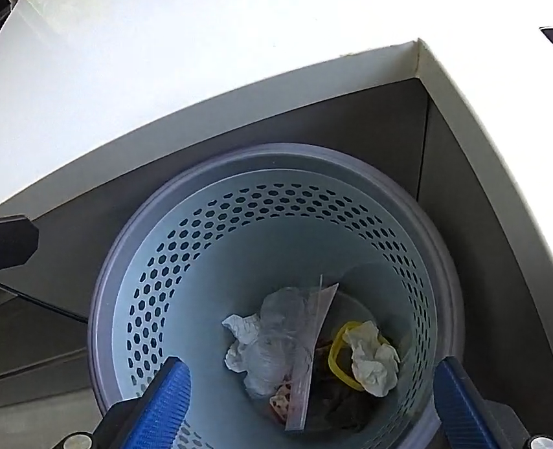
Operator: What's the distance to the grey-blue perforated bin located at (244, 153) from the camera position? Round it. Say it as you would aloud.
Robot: thirty-two centimetres
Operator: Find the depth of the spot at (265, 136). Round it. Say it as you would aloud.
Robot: thirty-three centimetres
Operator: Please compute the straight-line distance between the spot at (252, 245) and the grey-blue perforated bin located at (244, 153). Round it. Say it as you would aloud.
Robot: fourteen centimetres
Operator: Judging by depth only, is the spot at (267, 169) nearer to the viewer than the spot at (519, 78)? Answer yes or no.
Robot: no
